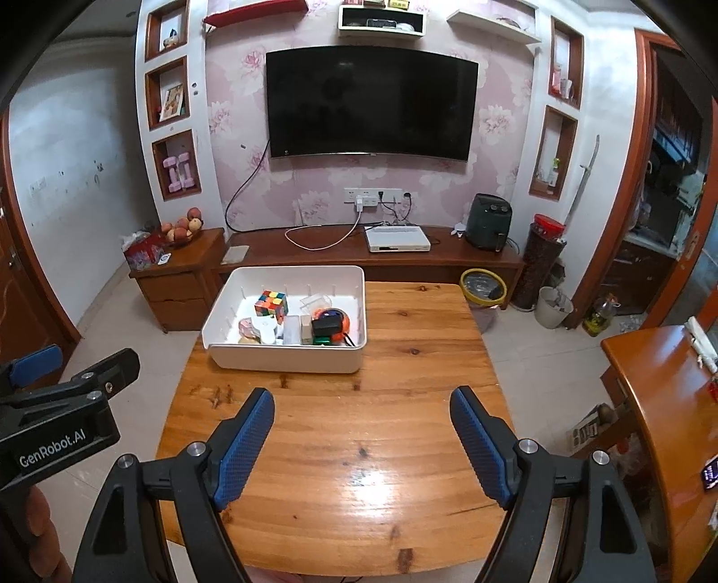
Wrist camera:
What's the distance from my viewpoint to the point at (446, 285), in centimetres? Roughly 72 cm from the viewpoint.
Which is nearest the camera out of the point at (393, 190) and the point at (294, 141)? The point at (294, 141) is nearer the lens.
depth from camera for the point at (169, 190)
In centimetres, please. It's roughly 120 cm from the lens.
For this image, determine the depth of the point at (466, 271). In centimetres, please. I'd say 138 cm.
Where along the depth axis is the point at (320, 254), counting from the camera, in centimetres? Roughly 135 cm from the viewpoint.
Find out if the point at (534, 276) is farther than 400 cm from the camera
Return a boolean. False
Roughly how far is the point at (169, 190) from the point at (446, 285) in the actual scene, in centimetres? They're about 159 cm apart.
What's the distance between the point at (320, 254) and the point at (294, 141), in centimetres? They're about 62 cm apart.
